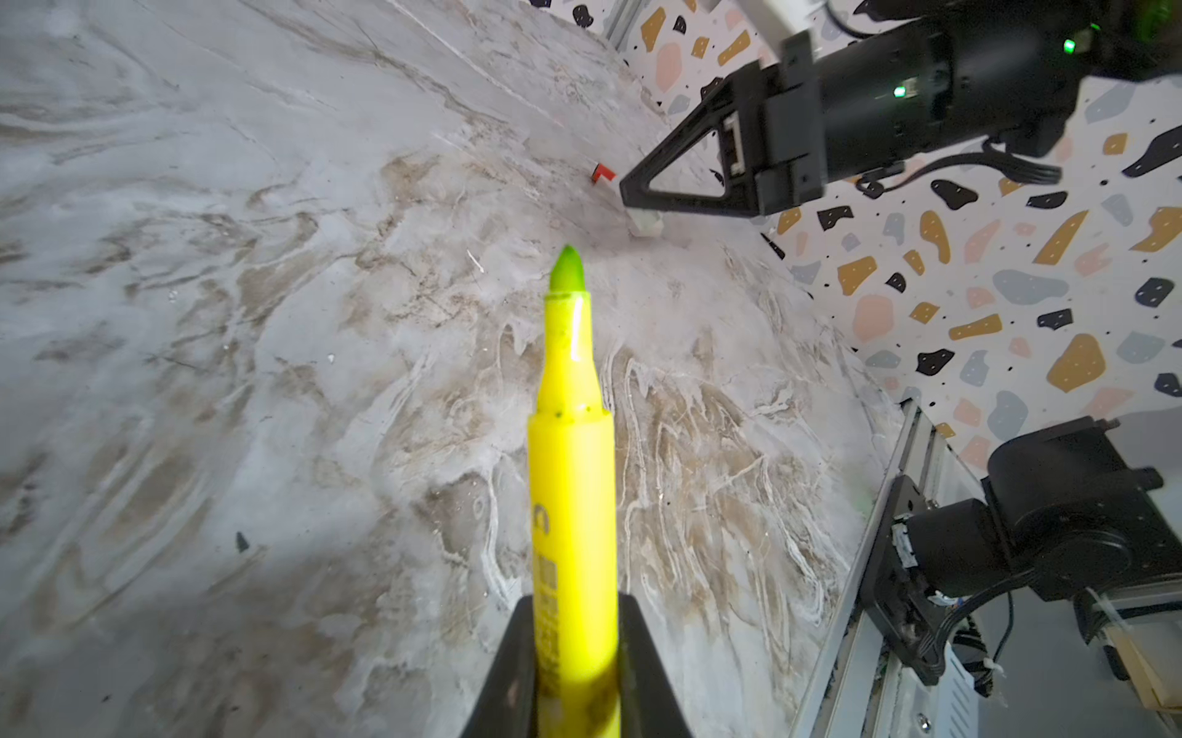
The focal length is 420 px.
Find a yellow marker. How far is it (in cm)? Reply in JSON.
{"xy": [572, 441], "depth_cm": 6.4}
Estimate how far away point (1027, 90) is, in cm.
18.4
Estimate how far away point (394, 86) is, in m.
0.312
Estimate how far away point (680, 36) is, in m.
0.667
